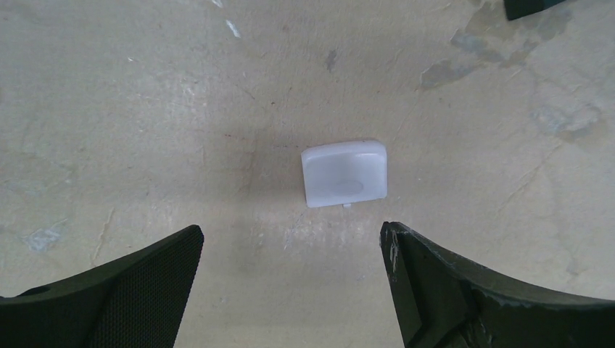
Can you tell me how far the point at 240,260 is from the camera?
194mm

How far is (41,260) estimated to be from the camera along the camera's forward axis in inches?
7.16

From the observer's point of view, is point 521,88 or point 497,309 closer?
point 497,309

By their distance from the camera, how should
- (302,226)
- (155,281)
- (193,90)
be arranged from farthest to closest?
(302,226), (193,90), (155,281)

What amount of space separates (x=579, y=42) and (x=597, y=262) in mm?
155

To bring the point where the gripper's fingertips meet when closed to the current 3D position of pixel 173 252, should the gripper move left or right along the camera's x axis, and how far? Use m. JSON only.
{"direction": "left", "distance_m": 0.043}

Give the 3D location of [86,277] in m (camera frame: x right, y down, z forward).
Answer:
(-0.062, 0.027, 0.084)

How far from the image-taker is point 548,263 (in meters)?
0.218

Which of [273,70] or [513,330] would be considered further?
[273,70]

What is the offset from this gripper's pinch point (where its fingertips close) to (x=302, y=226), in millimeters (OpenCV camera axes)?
(2, 6, 44)

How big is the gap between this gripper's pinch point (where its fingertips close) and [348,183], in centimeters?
5.2

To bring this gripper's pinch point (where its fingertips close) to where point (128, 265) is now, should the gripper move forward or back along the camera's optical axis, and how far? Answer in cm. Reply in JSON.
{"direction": "back", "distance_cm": 5.7}

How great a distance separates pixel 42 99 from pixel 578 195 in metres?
0.325

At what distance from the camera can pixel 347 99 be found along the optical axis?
0.572 ft

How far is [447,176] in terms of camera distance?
193mm

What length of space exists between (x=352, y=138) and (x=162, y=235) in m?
0.126

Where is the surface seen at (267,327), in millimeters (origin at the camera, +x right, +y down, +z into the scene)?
(-31, 102, 209)

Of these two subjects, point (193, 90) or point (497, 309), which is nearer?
point (497, 309)

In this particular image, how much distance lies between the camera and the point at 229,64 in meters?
0.163

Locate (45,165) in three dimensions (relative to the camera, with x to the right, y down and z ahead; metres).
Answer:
(-0.146, -0.006, 0.168)

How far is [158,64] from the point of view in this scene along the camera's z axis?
160 mm

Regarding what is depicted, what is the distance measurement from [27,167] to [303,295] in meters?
0.175

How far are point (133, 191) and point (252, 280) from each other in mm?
89

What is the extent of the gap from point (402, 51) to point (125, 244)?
195 millimetres

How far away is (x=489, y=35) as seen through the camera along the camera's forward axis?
0.172m

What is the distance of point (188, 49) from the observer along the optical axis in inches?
6.28

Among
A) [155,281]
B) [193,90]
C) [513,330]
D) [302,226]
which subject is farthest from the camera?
[302,226]
